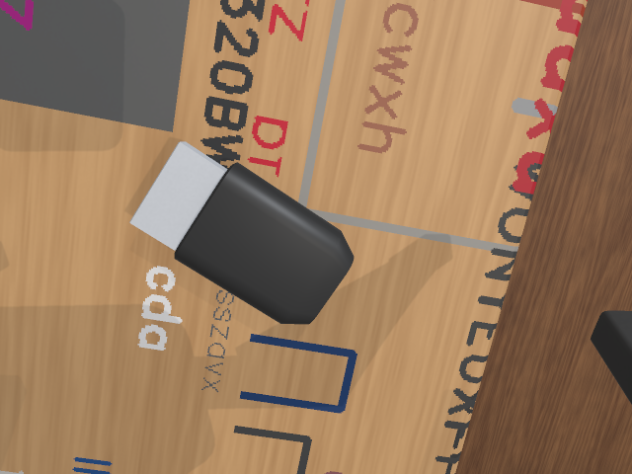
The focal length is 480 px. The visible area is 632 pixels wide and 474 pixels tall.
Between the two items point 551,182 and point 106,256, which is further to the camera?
point 551,182

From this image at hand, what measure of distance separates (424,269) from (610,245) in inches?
32.12

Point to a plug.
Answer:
(245, 235)

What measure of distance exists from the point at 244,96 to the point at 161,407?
0.290 ft

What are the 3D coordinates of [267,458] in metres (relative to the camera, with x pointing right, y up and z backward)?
(-0.014, -0.065, -0.140)

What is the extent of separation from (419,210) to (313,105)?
0.128ft

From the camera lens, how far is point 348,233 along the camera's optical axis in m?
0.13

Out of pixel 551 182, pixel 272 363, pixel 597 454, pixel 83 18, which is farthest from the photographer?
pixel 597 454

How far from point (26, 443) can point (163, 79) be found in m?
0.11

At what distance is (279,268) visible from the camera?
0.11 metres

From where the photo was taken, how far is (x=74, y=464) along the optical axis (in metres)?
0.14

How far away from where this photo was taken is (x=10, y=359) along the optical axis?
0.13 m

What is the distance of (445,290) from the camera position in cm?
13.2

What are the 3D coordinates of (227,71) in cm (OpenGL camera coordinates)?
(-2.2, 4.1, -11.8)

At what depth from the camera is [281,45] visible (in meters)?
0.12

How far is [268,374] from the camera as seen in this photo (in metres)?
0.14

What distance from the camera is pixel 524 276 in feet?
2.64

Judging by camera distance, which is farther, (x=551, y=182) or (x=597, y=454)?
(x=597, y=454)
